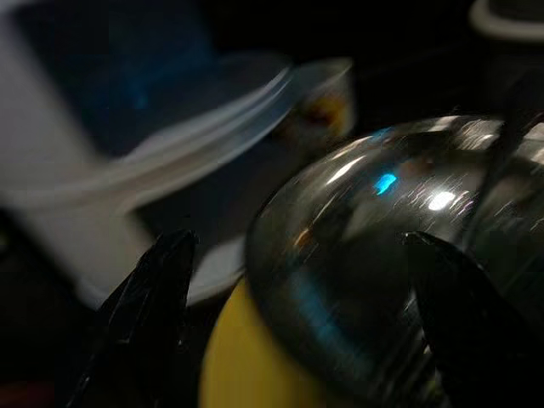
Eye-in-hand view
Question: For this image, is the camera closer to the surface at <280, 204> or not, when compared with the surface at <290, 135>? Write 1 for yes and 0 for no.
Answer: 1

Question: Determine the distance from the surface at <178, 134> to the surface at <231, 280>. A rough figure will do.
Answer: About 11 centimetres, straight-line.

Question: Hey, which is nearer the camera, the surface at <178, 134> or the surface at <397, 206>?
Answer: The surface at <397, 206> is nearer.

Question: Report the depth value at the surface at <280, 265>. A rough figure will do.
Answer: About 16 centimetres from the camera.

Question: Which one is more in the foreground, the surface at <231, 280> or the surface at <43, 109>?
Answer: Should be the surface at <43, 109>.

